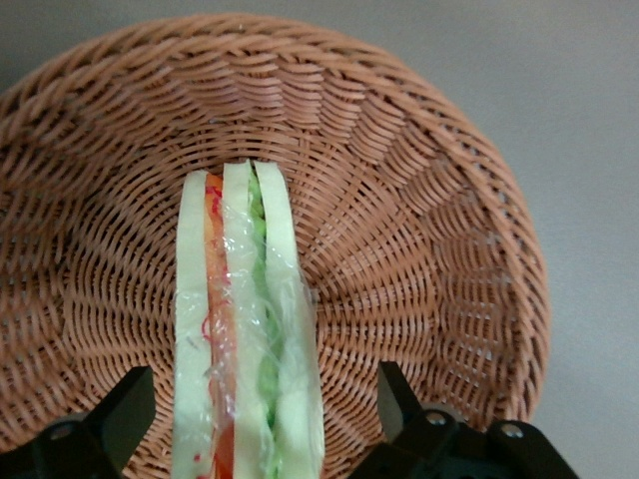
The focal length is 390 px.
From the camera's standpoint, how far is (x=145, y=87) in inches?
6.70

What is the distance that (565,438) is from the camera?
0.850 feet

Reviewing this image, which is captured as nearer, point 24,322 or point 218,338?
point 218,338

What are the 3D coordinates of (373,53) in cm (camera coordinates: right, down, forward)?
(2.1, -7.8, 15.7)

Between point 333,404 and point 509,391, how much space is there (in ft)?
0.324

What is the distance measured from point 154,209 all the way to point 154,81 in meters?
0.068

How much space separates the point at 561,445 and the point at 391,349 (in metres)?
0.147

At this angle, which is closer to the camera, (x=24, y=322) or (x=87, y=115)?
(x=87, y=115)

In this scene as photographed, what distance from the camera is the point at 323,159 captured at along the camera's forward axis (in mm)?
203

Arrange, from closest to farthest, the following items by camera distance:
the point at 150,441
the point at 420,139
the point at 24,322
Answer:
the point at 420,139 < the point at 24,322 < the point at 150,441

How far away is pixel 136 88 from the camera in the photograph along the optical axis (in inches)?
6.65

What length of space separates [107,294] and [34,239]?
0.045 metres

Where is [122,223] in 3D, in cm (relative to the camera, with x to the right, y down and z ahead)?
(-10.9, -1.2, 21.0)

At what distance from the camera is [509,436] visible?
98 millimetres

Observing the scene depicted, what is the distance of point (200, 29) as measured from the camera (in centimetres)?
15.3

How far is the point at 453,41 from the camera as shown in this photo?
8.32 inches

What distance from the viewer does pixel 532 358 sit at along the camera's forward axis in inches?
7.27

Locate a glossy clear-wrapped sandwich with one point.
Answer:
(251, 340)
